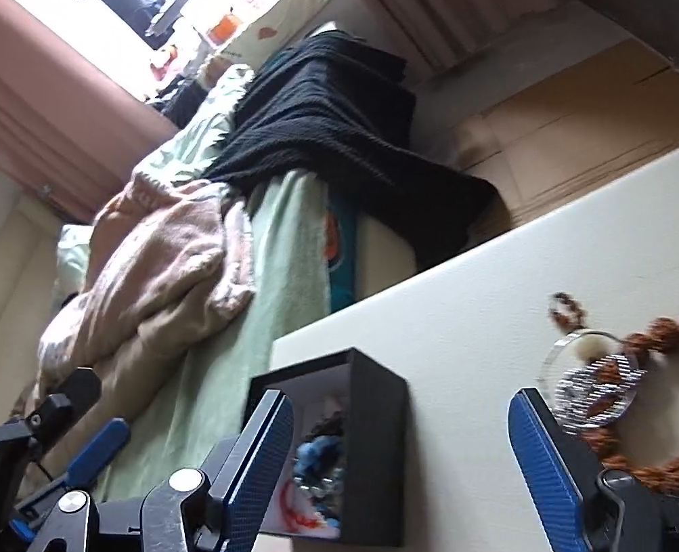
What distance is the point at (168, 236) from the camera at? ~58.3 centimeters.
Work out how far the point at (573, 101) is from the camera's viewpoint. ~91.5 centimeters.
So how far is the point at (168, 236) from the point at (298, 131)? ~29.1 centimeters.
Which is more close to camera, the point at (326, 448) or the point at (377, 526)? The point at (377, 526).
